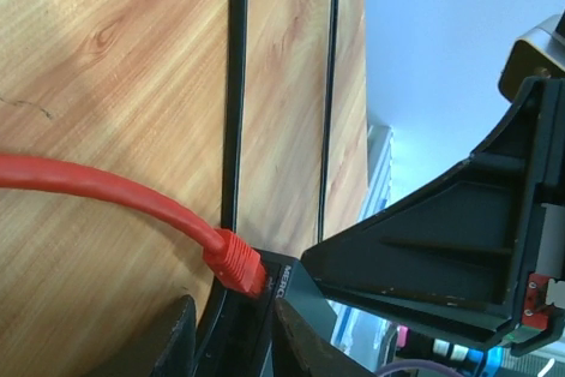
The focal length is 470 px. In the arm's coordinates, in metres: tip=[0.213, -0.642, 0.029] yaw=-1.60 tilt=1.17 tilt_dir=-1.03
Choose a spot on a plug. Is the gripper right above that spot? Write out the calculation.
Plug: pixel (238, 263)
Where the gripper would land: (193, 296)
Error right in the picture ≈ 0.000 m
Error up in the picture ≈ 0.015 m
Picture right, in the arm's axes = (cos(yaw), sin(yaw)) = (cos(-1.60), sin(-1.60)) = (-0.029, -1.000)
Picture up, in the arm's axes = (-sin(yaw), cos(yaw)) = (1.000, -0.029)
Move = error right · picture right + error up · picture up = 0.000 · (-0.029, -1.000) + 0.015 · (1.000, -0.029) = (0.015, 0.000) m
New position = tip + move = (0.213, -0.642) + (0.015, 0.000) = (0.228, -0.642) m
Length of the move = √(0.015² + 0.000²) = 0.015 m
Lined up (within 0.02 m)? 0.015 < 0.02, so yes
